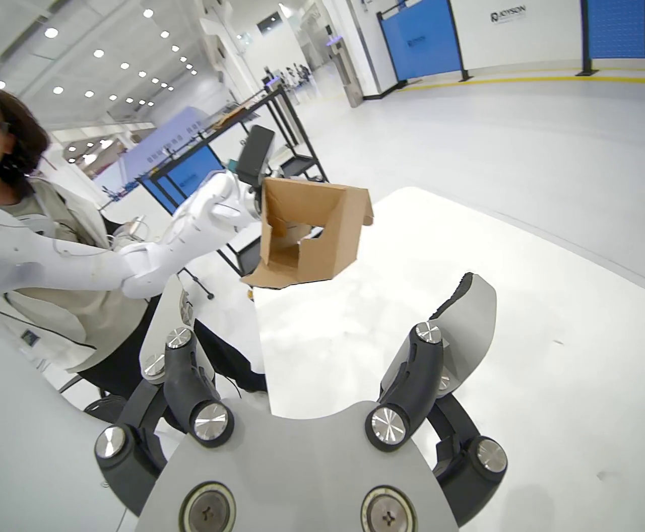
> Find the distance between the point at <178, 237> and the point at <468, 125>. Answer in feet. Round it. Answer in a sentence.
The straight-line distance between the point at <178, 237> and the point at <468, 125> is 9ft.
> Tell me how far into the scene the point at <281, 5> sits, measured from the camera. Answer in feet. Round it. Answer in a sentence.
The point at <281, 5> is at a depth of 14ft.
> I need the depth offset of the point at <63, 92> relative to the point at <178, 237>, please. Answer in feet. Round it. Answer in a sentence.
In this image, the point at <63, 92> is behind the point at <178, 237> by roughly 12ft.
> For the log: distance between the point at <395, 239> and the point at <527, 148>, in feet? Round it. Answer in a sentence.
The vector from the point at <395, 239> to the point at <527, 148> has a length of 6ft.
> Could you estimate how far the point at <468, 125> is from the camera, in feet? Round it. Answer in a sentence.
The distance from the camera to the point at <468, 125> comes out to 7ft.
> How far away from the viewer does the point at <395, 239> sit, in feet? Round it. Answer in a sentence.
The estimated depth of the point at <395, 239> from the camera is 2ft.
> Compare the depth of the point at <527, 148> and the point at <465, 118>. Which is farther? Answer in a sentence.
Of the point at <527, 148> and the point at <465, 118>, the more remote from the camera is the point at <465, 118>.
